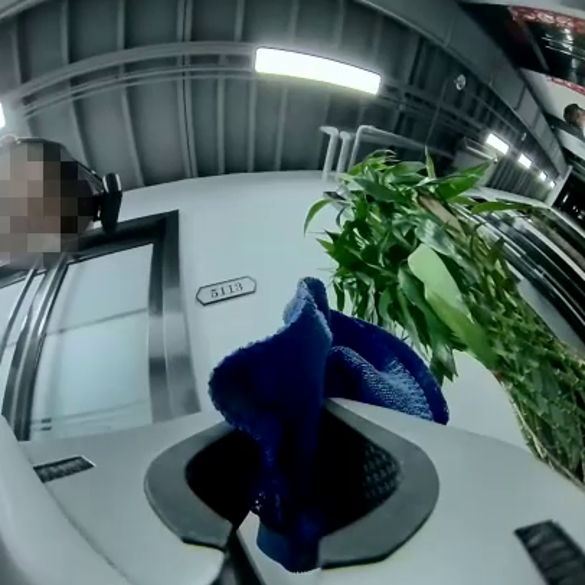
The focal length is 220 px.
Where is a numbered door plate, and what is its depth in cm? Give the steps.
Pixel: (238, 287)
Edges: (196, 297), (255, 283)
Size in pixels = √((255 − 196)² + (297 − 283)²) = 61 px
Actual size ≈ 26.6 cm
Depth = focal length × actual size / size in pixels = 220 × 26.6 / 61 = 95.9 cm
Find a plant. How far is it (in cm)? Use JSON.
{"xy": [418, 271], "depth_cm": 36.7}
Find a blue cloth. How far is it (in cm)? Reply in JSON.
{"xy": [271, 389], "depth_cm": 7.6}
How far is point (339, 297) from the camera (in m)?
0.72
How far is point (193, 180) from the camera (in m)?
1.80
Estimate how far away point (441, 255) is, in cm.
35.4
